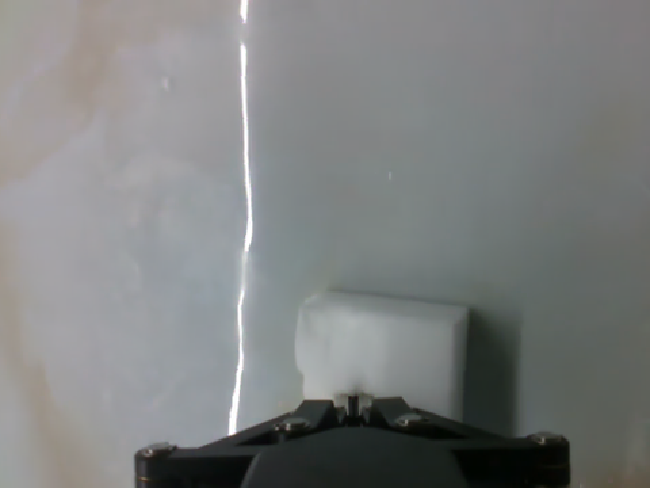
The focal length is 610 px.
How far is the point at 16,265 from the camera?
1.136ft

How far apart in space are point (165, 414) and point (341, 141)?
0.551 feet

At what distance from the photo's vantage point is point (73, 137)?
12.60 inches

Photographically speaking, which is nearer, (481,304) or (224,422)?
(481,304)

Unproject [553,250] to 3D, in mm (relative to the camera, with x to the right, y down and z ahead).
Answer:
(89, 2, 235)

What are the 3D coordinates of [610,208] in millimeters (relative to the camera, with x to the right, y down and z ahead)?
(108, -14, 225)

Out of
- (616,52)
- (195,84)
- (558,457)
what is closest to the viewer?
(558,457)

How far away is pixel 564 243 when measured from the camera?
0.234 meters

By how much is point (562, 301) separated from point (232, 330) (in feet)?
0.500

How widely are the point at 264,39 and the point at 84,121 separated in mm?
107

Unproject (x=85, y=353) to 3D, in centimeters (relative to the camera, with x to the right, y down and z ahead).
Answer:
(-12.7, 5.8, 33.6)

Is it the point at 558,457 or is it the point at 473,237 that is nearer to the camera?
the point at 558,457

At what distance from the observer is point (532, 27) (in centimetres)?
22.8

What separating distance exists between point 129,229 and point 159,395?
86 millimetres

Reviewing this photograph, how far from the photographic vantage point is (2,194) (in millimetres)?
344

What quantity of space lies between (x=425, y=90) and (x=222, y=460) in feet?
0.577

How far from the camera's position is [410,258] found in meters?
0.259

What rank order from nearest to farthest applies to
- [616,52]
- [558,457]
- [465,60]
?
1. [558,457]
2. [616,52]
3. [465,60]

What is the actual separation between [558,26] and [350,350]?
0.482ft

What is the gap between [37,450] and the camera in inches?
14.14

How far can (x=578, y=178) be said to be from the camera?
228mm

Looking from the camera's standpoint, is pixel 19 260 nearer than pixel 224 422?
No

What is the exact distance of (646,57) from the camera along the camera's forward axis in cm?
21.4
